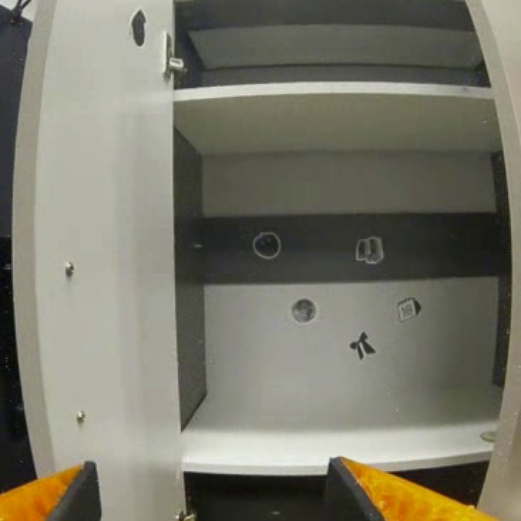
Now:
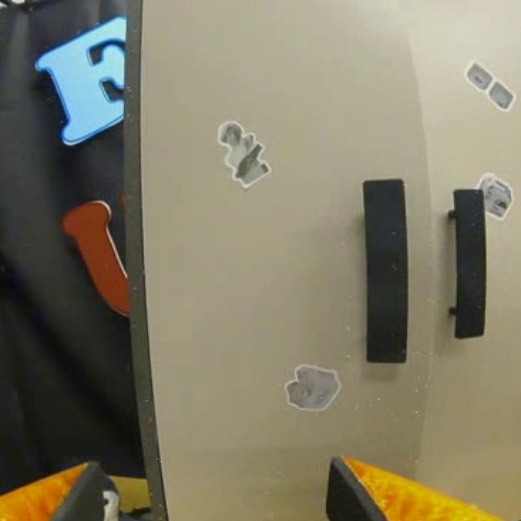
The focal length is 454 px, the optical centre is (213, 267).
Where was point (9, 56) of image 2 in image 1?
hidden
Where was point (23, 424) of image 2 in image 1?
hidden
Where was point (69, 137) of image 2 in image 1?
hidden
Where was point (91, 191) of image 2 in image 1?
hidden
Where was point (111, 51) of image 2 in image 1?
hidden
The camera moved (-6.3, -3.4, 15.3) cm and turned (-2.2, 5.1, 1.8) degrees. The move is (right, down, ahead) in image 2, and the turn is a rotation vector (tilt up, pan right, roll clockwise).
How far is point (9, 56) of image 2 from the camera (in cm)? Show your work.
In image 1: hidden, so can't triangulate
Depth ~ 95.2 cm
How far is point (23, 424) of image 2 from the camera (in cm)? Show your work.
In image 1: hidden, so can't triangulate
Depth ~ 100.6 cm
